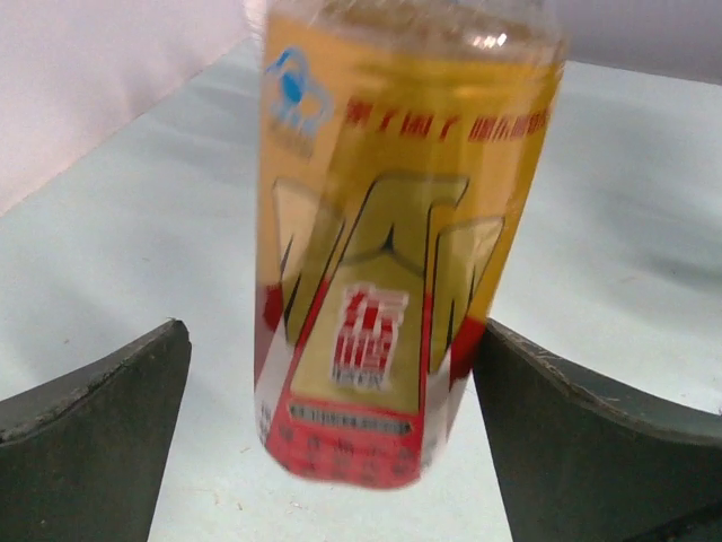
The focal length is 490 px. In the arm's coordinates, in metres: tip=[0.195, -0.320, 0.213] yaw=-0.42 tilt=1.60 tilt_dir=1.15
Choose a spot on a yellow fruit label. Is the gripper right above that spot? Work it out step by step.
Yellow fruit label: at (401, 143)
Spot straight below the gripper: (387, 512)
Offset right in the image: about 0.027 m
Offset up in the image: about -0.010 m, after correcting for the viewing angle (in raw pixels, the point is above the landing spot)
Image right, in the arm's axes = (cos(yaw), sin(yaw)) = (cos(-0.42), sin(-0.42)) = (0.913, -0.408)
Image up, in the arm's axes = (-sin(yaw), cos(yaw)) = (0.408, 0.913)
Move = offset right * image right + offset up * image up = 0.027 * (0.913, -0.408) + (-0.010) * (0.408, 0.913) = (0.021, -0.020) m
Target = tip + move = (0.195, -0.320) + (0.021, -0.020) = (0.216, -0.340) m
Length of the move = sqrt(0.021^2 + (-0.020)^2) = 0.029 m
Lined up (within 0.02 m)? 0.029 >= 0.02, so no
